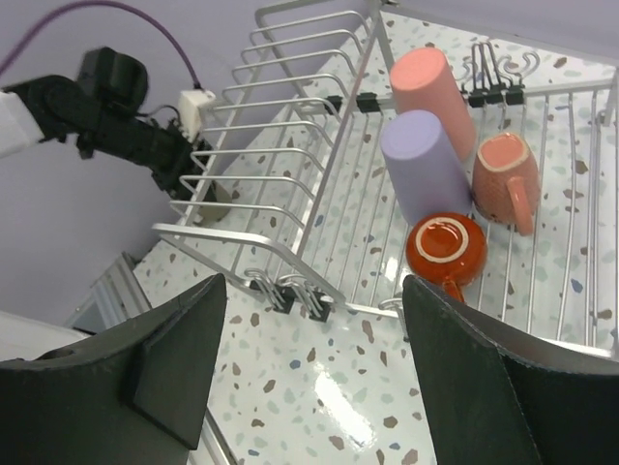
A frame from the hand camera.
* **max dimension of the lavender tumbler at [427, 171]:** 0.11 meters
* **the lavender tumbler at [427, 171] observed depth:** 0.37 meters
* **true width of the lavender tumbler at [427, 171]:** 0.07 meters
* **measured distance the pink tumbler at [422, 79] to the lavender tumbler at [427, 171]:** 0.10 meters
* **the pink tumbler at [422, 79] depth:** 0.39 meters
